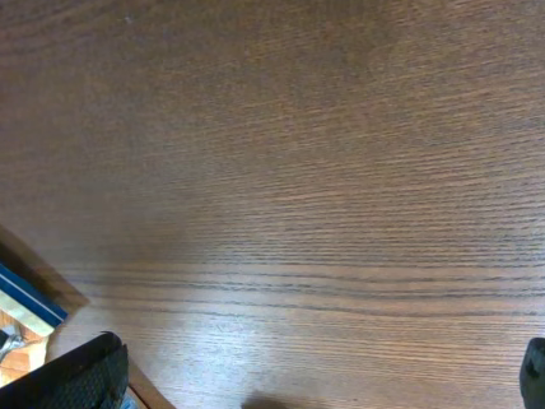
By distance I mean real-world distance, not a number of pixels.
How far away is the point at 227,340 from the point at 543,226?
0.628ft

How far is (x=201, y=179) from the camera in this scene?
22.8cm

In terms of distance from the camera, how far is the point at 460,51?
0.152m

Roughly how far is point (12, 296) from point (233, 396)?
0.569 feet

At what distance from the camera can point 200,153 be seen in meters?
0.222

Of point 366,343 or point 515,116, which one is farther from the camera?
point 366,343

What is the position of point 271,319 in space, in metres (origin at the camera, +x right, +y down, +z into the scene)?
(0.001, 0.067, 0.242)

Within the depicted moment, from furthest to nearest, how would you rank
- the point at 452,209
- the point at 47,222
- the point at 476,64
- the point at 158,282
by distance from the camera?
1. the point at 47,222
2. the point at 158,282
3. the point at 452,209
4. the point at 476,64

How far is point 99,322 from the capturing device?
31.4 cm

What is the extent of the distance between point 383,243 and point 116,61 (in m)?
0.166

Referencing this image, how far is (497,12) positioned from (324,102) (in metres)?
0.076

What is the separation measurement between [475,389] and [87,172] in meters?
0.251

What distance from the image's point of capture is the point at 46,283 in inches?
12.78

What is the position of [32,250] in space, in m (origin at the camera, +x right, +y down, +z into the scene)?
(-0.170, 0.033, 0.317)

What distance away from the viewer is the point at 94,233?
0.922 feet

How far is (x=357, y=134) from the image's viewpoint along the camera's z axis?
181 millimetres

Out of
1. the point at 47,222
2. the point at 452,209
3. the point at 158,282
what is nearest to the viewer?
the point at 452,209

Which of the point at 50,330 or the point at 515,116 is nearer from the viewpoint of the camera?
the point at 515,116

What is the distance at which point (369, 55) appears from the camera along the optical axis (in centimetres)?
16.7

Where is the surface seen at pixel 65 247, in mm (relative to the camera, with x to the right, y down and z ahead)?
(-139, 30, 299)

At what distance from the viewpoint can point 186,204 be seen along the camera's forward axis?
0.239m

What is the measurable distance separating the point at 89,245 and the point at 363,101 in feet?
0.679

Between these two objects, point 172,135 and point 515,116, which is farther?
point 172,135
